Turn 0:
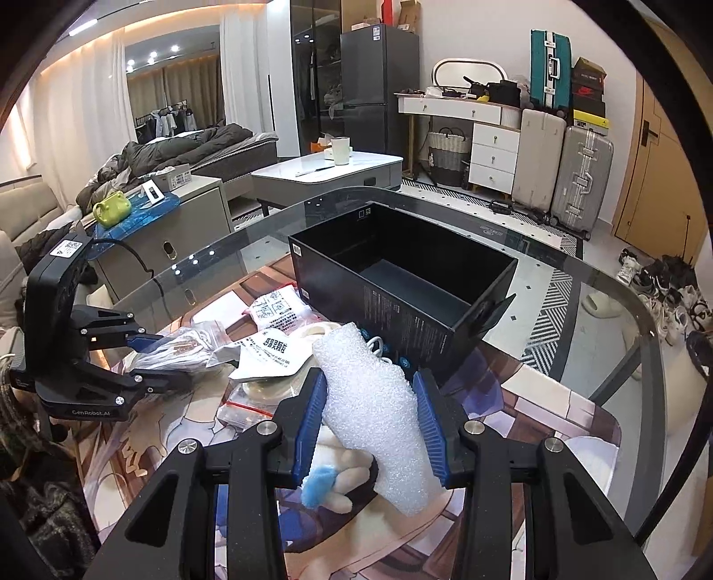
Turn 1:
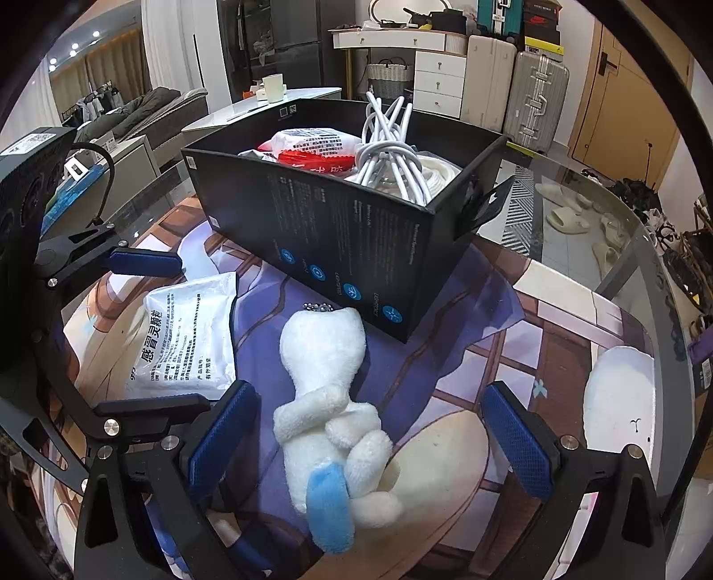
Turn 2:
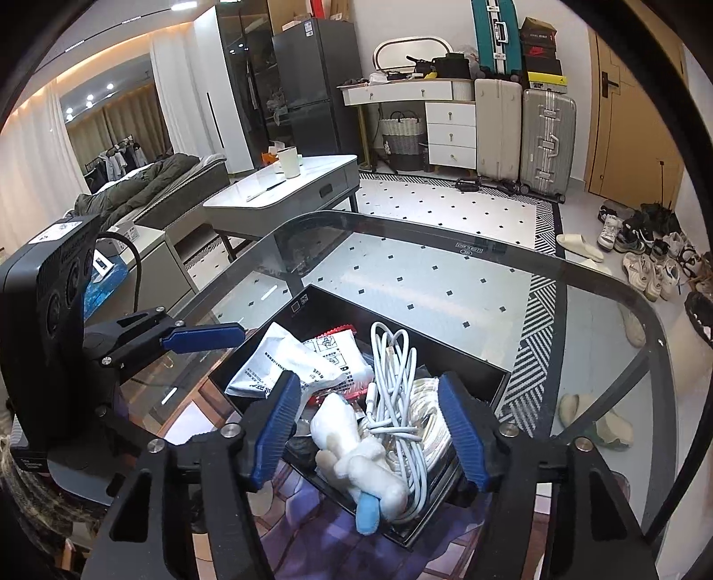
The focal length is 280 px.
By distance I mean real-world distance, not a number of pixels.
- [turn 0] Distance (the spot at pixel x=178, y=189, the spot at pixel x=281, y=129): 2774 mm
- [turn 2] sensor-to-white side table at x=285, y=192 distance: 898 mm
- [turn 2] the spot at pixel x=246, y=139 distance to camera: 2321 mm
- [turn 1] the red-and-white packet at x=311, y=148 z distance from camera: 138 mm
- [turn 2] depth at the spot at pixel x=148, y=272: 512 mm
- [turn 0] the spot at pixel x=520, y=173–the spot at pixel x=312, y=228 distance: 1809 mm
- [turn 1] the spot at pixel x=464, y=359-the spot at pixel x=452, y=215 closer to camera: the spot at pixel x=452, y=215
